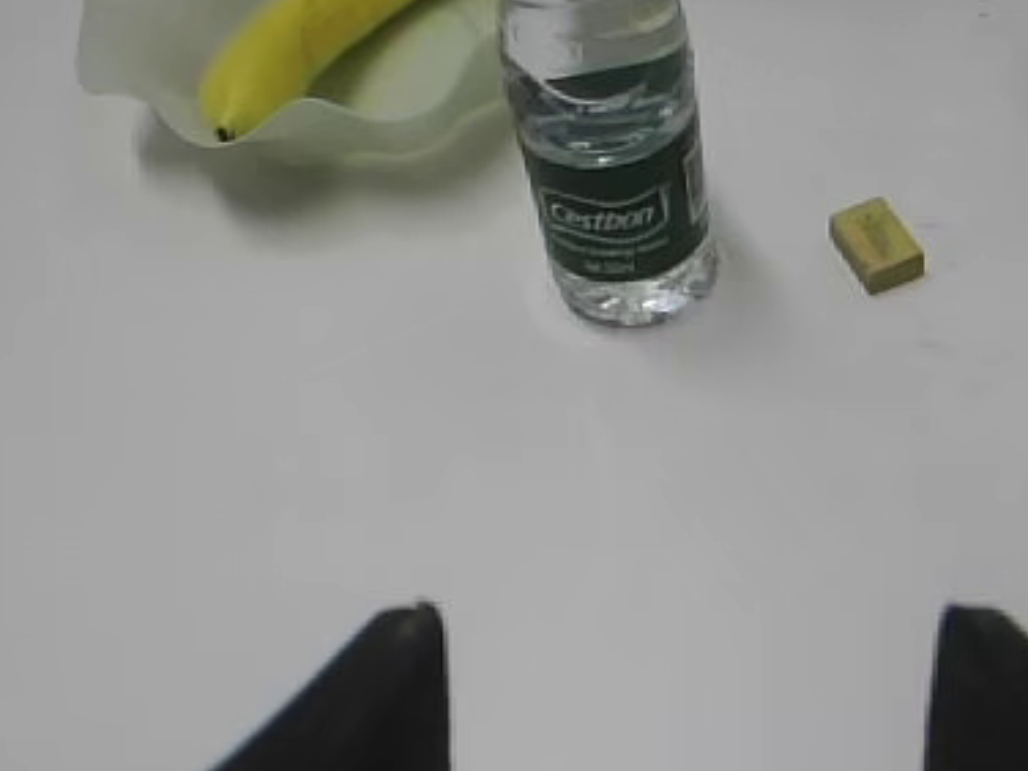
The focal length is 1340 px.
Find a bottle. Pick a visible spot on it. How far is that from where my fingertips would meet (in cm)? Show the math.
Where the fingertips would meet: pixel (681, 739), depth ≈ 12.0 cm
Bottle: pixel (591, 28), depth ≈ 38.0 cm
Ahead = object depth − fingertip depth = 38.0 − 12.0 = 26.0 cm
Right of the fingertips ≈ -1.9 cm
Down from the fingertips ≈ -12.4 cm
Distance = √(ahead² + right² + down²) = √(26.0² + (-1.9)² + (-12.4)²) = 28.9 cm
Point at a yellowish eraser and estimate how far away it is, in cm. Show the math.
Position in the image: (873, 239)
Edge pixels: (851, 208), (903, 283)
Apparent span = √((903 − 851)² + (283 − 208)²) = 91 px
Actual span ≈ 3.4 cm
Depth = focal length × actual span / apparent span = 1340 × 3.4 / 91 = 50.1 cm
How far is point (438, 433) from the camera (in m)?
0.445
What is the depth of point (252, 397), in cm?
46.5
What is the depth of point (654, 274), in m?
0.446
